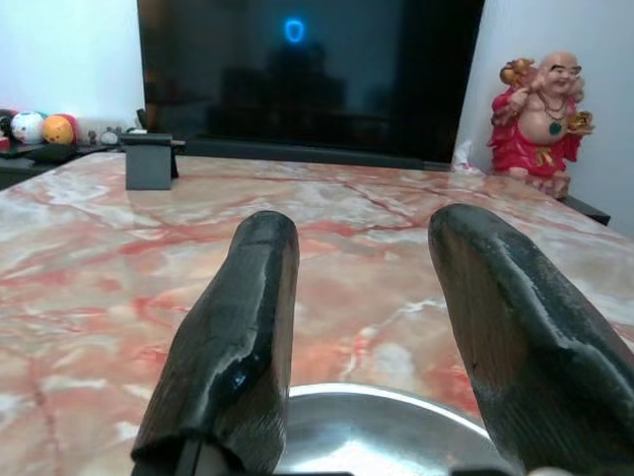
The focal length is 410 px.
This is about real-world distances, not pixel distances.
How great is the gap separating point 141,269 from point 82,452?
0.662 feet

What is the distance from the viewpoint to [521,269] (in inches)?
2.66

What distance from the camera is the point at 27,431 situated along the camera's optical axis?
8.58 inches

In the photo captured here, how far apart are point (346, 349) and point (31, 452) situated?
0.623 feet

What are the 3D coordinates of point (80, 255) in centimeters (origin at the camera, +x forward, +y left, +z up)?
(40.7, 23.7, -1.7)

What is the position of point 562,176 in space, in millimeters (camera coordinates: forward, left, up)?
(1361, -823, 208)

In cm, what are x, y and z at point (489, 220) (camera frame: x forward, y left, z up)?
(8.4, -3.5, 0.4)

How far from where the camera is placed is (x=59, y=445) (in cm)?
21.1

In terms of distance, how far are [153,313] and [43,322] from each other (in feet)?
0.255

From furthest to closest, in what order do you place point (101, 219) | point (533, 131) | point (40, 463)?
point (533, 131) → point (101, 219) → point (40, 463)

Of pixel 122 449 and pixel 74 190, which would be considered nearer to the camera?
pixel 122 449

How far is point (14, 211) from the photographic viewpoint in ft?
1.663

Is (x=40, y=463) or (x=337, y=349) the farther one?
(x=337, y=349)

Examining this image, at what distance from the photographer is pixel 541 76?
50.73 inches

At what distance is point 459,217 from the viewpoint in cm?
9.1

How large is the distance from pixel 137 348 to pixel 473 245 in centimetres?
26.8

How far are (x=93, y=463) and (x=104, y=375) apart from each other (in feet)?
0.214

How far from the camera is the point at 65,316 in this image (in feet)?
1.025

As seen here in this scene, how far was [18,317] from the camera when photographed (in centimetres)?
30.8

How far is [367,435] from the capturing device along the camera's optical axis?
0.209 meters

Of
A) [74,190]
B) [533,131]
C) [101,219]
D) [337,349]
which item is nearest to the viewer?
[337,349]

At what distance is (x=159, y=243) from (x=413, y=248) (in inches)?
11.24

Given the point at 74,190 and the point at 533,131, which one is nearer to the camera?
the point at 74,190
